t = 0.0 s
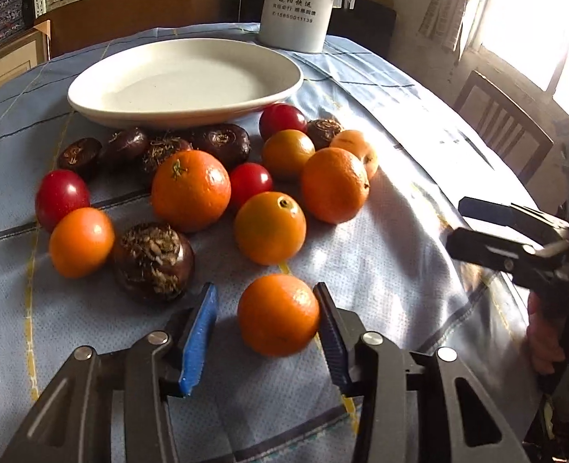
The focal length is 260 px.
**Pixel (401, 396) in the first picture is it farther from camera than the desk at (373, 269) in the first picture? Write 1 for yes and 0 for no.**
0

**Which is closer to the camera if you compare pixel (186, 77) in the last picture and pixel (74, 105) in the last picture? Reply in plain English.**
Measured from the camera, the closer of pixel (186, 77) in the last picture and pixel (74, 105) in the last picture is pixel (74, 105) in the last picture.

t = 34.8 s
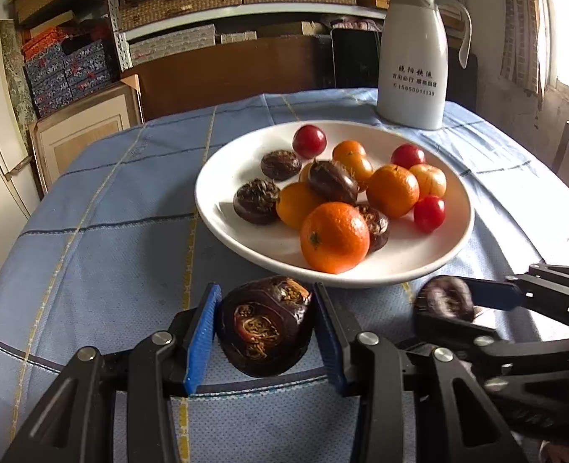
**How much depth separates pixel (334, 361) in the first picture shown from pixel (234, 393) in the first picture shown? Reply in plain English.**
Along the optical axis, pixel (234, 393) in the first picture shown lies beyond pixel (334, 361) in the first picture shown by 21 millimeters.

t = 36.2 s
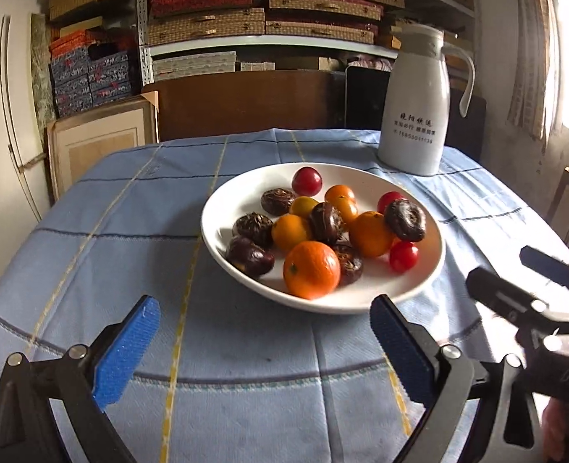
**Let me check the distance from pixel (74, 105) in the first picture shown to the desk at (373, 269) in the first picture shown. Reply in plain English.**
The Euclidean distance from pixel (74, 105) in the first picture shown to the desk at (373, 269) in the first picture shown measures 262 millimeters.

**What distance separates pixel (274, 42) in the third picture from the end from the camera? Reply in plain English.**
Pixel (274, 42) in the third picture from the end is at a depth of 407 millimeters.

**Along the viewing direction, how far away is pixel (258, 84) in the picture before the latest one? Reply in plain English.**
The z-distance from the camera to pixel (258, 84) in the picture before the latest one is 992 millimeters.

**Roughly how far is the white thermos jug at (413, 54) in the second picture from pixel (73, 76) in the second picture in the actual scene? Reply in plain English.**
Measured in 3D, the distance from the white thermos jug at (413, 54) in the second picture to pixel (73, 76) in the second picture is 1373 millimeters.

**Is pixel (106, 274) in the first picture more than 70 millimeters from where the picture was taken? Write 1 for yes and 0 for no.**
1

